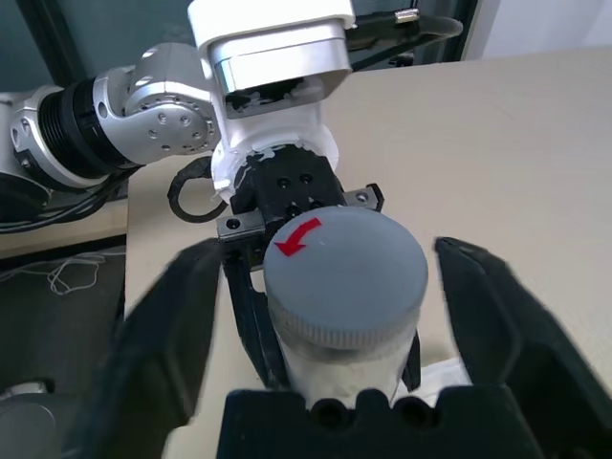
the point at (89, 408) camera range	2.6 inches
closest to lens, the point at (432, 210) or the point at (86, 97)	the point at (86, 97)
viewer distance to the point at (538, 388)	3.0 inches
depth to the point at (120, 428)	2.7 inches
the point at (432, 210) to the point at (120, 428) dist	16.8 inches
